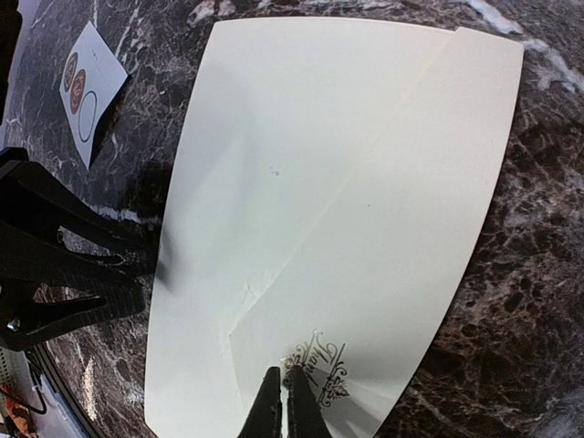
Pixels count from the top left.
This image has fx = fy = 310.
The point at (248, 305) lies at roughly 4.1 inches from the camera.
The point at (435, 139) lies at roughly 2.8 inches from the camera.
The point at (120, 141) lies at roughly 5.7 inches from the camera.
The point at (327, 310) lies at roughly 3.5 inches from the camera.
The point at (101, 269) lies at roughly 4.0 inches from the camera.
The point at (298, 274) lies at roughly 3.7 inches from the camera.
